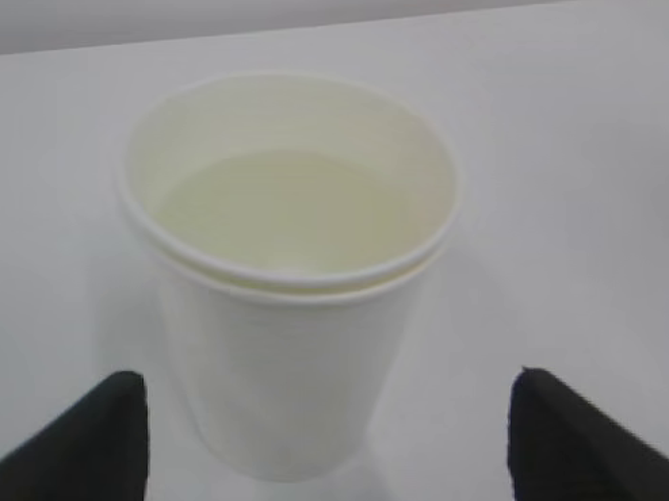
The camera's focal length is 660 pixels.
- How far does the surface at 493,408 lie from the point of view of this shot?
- 21.4 cm
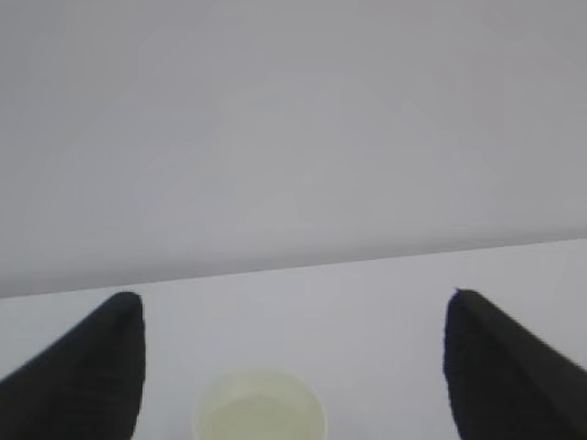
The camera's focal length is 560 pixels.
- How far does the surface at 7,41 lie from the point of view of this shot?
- 42.0 cm
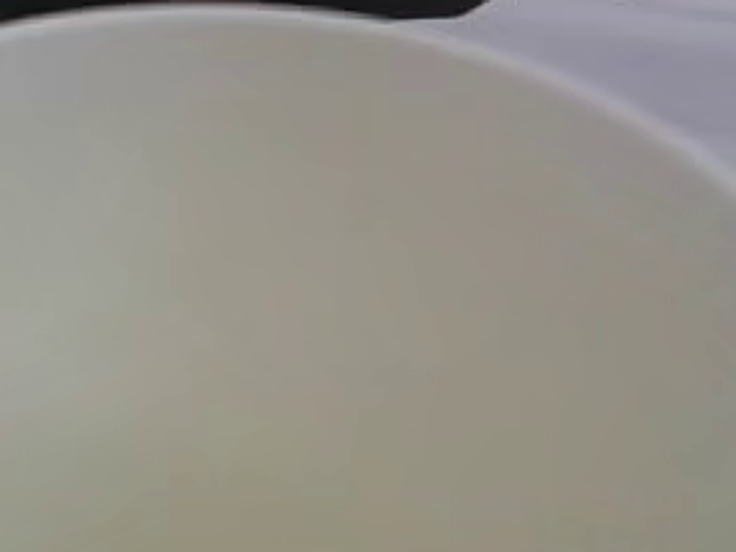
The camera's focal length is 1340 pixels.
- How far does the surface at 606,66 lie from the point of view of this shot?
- 41.1 cm
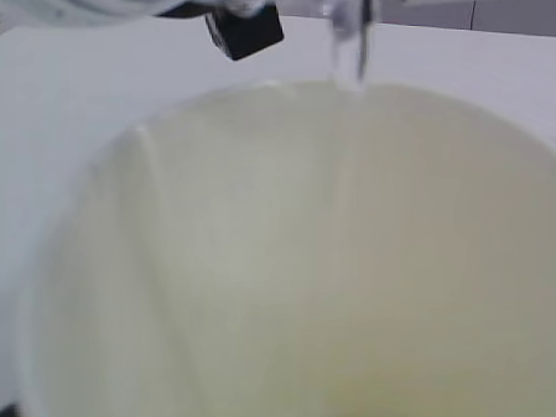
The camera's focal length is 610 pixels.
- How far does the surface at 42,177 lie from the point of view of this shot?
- 36.4 cm
